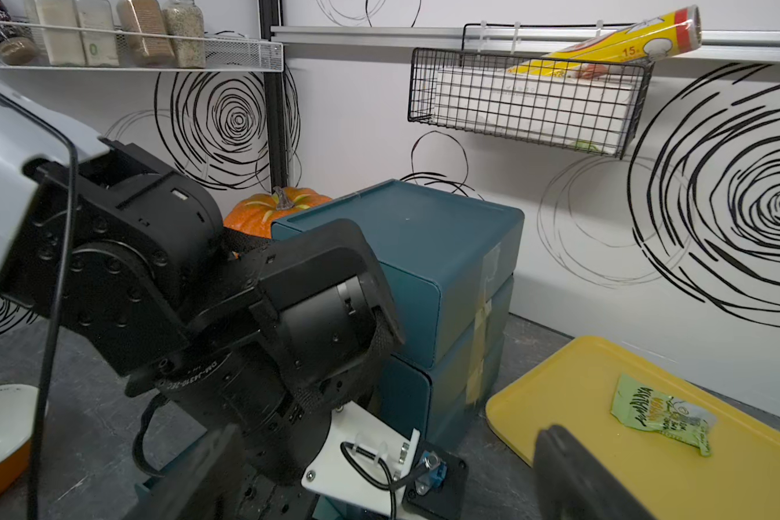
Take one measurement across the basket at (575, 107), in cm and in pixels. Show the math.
Physical span ≈ 26.4 cm
Opposite edges: (409, 95), (641, 110)
Span in the image = √((641 − 409)² + (110 − 95)²) = 232 px
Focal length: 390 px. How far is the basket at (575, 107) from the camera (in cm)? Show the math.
Depth = focal length × physical span ÷ span in the image = 390 × 26.4 ÷ 232 = 44.4 cm
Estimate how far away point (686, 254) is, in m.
0.54
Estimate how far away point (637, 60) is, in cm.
41.0
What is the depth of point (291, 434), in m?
0.22
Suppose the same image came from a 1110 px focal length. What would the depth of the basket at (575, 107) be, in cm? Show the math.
Depth = focal length × physical span ÷ span in the image = 1110 × 26.4 ÷ 232 = 126.3 cm
